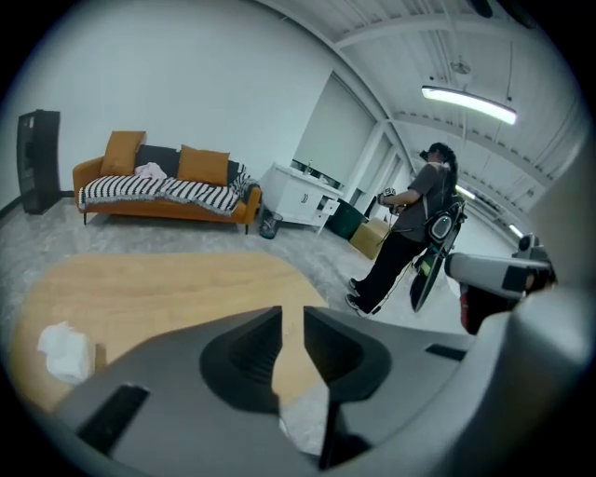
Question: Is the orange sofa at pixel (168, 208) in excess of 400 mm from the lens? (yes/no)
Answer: Yes.

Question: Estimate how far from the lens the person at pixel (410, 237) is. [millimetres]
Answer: It's roughly 840 mm from the lens.

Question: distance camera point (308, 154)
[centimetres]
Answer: 206.2 cm, roughly.

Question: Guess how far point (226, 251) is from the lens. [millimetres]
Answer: Looks like 1149 mm.

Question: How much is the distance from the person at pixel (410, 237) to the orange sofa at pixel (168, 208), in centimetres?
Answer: That's roughly 182.8 cm.

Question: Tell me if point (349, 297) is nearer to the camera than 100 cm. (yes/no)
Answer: No.

